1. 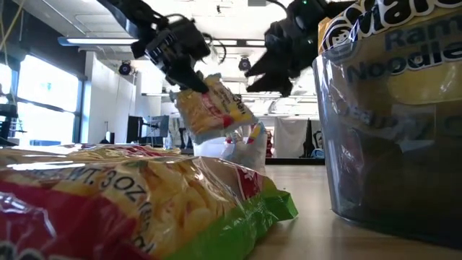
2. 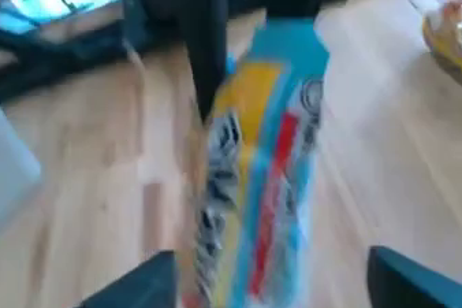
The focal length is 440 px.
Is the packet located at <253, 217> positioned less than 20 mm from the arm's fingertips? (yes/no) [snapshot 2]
no
